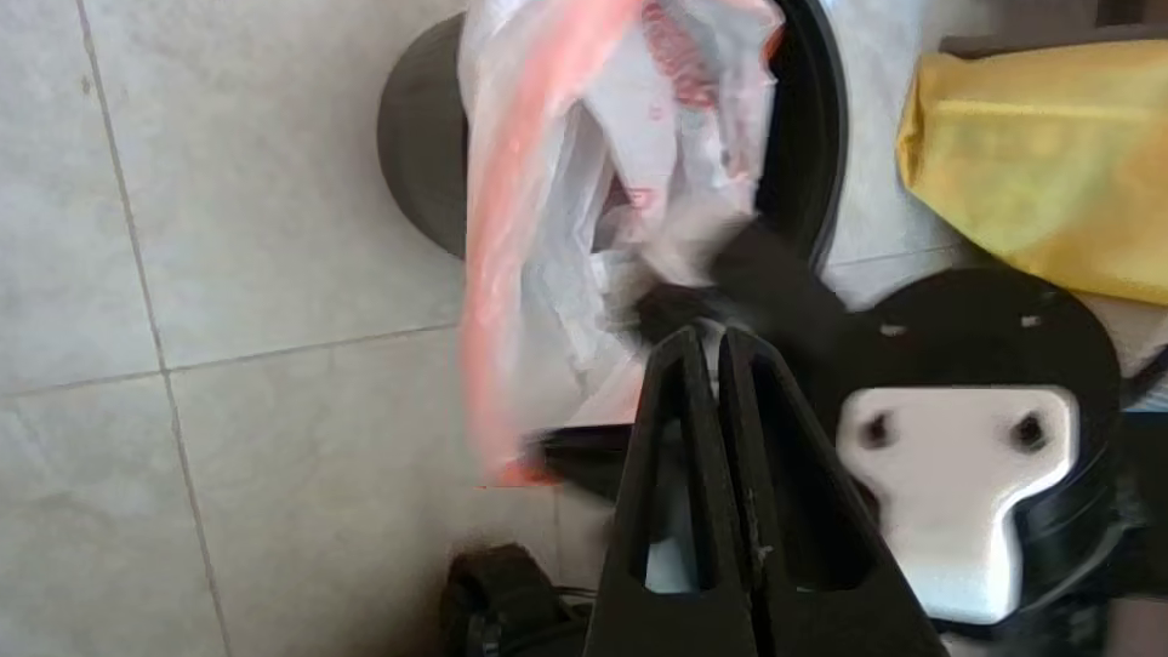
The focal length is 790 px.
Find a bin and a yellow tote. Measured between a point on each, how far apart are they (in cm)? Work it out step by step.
Bin: pixel (812, 121), depth ≈ 48.8 cm
Yellow tote: pixel (1101, 161), depth ≈ 77.5 cm
Offset across the image ≈ 35.5 cm
Depth offset = 77.5 - 48.8 = 28.7 cm
Total distance = √(offset across the image² + depth offset²) = √(35.5² + 28.7²) = 45.7 cm
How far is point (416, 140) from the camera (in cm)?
56.8
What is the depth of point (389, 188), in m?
0.62
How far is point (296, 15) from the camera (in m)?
0.56
